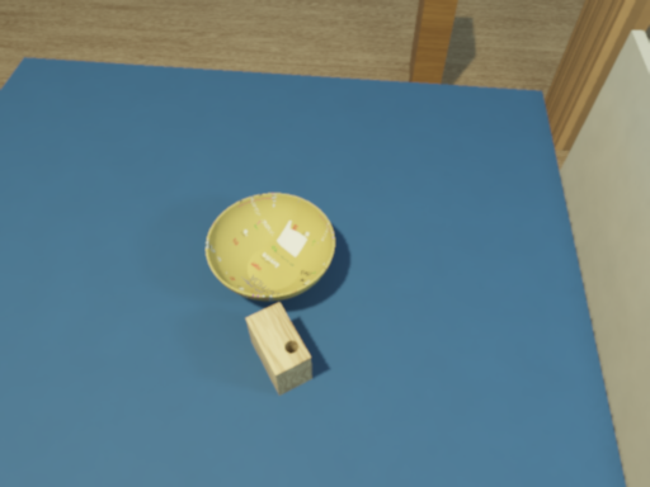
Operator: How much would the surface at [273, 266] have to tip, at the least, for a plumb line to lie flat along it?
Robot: 90 deg
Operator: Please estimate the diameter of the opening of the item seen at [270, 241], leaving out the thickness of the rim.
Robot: 17 centimeters
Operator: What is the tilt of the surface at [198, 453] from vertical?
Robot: 90 deg
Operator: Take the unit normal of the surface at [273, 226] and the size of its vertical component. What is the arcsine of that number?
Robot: 45 deg
